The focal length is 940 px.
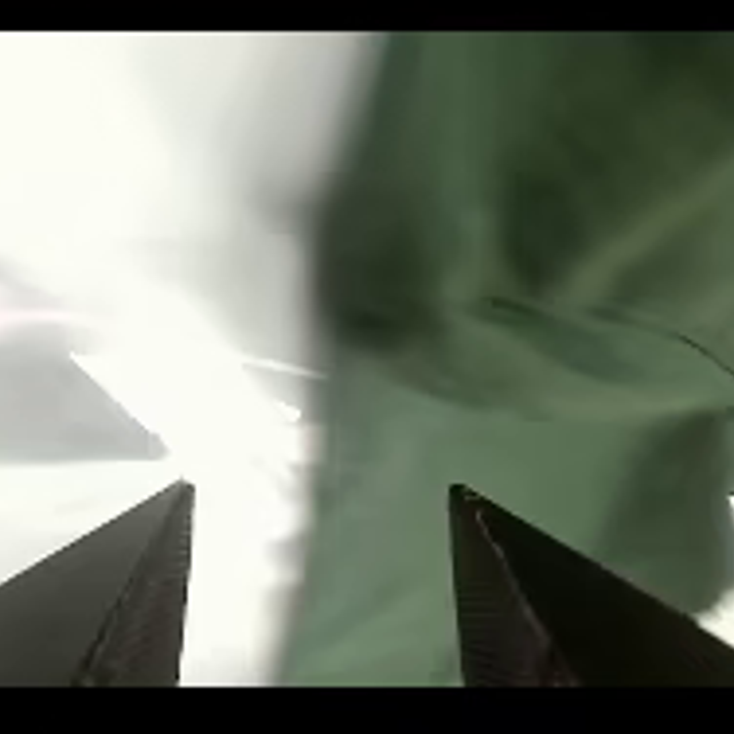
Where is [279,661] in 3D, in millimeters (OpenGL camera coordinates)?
(-24, -82, -260)

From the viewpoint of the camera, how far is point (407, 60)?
15.4 centimetres

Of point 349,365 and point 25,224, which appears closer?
point 25,224

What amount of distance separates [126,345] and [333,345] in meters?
0.045

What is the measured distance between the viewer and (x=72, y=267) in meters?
0.145

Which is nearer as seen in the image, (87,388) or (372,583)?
(87,388)

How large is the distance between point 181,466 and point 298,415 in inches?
1.05

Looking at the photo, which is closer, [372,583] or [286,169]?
[286,169]

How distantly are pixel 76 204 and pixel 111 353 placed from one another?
3.1cm

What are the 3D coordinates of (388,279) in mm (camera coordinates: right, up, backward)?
(4, 17, -185)

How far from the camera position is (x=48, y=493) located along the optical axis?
0.567 ft

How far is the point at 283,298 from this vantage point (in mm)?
173

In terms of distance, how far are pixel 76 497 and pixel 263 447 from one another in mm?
40

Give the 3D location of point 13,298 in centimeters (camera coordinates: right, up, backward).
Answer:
(-5.5, 1.1, -14.4)

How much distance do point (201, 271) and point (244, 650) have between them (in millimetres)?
126

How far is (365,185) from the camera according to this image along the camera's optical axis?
166 mm

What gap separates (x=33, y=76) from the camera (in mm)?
124

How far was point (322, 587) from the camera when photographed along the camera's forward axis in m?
0.246

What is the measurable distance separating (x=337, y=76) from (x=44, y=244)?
2.07 inches

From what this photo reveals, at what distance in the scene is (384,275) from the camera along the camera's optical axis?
184 mm

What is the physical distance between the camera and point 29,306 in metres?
0.146
